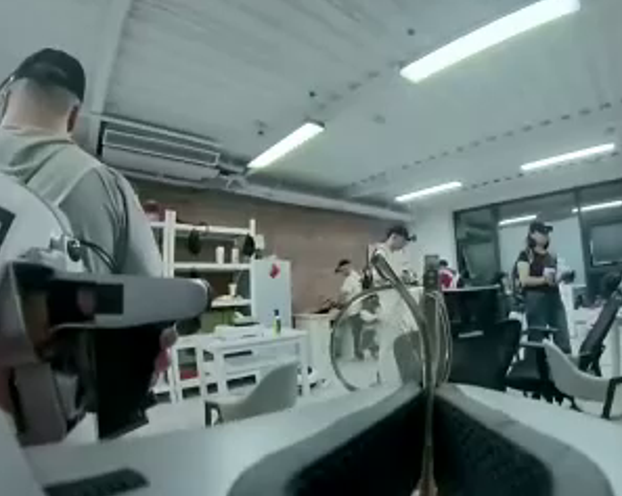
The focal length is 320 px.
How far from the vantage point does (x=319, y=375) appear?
3.756 meters

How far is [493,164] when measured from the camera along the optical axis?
3.786 m

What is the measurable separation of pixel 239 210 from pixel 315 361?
2325 mm

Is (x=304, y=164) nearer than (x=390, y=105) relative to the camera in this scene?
No

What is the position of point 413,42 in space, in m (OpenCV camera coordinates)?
(0.658, -1.536, 1.989)

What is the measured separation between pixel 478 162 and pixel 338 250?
2.669 m

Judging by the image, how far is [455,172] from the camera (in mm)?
4004

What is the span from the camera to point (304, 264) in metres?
5.022

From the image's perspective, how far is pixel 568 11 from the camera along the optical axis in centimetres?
100.0

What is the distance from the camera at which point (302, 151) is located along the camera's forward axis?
161.24 inches

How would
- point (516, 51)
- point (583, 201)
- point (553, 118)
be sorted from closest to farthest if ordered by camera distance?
point (516, 51)
point (553, 118)
point (583, 201)

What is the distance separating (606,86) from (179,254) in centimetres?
493.2

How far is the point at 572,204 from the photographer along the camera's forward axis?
11.005 ft

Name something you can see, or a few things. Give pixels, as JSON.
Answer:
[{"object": "glasses", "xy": [378, 337]}]

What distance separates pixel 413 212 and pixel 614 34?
3625 millimetres

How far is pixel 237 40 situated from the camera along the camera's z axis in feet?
7.169

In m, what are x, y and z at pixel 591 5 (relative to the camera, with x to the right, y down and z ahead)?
(1.481, -1.466, 1.020)

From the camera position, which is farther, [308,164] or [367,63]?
[308,164]
